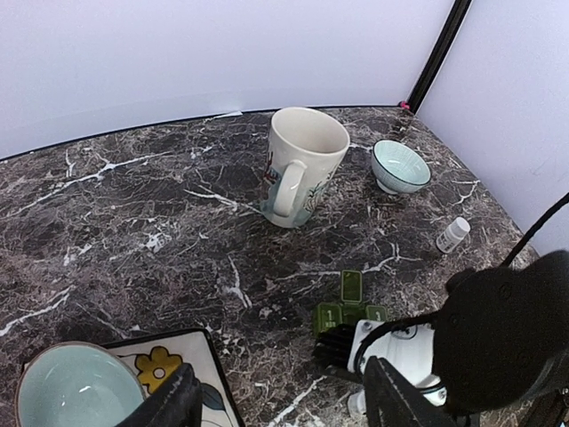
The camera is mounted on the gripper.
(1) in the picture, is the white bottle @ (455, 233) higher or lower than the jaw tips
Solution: higher
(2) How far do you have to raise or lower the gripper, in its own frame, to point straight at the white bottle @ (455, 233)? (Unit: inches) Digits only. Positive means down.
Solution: 4.3
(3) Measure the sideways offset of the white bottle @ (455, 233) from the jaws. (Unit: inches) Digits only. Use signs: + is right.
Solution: 10.7
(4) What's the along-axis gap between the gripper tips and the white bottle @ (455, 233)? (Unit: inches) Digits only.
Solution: 12.1
